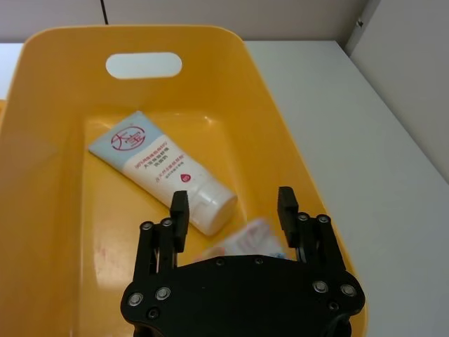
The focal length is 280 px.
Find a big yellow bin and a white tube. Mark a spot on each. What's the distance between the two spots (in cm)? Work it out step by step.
Big yellow bin: pixel (42, 211), depth ≈ 21.0 cm
White tube: pixel (160, 170), depth ≈ 27.0 cm
Difference in the image plane ≈ 8.3 cm
Depth difference = 27.0 − 21.0 = 6.0 cm
Distance = √(difference in the image plane² + depth difference²) = √(8.3² + 6.0²) = 10.2 cm
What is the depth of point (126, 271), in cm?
24.3
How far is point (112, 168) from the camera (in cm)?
29.8
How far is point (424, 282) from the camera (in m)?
0.276
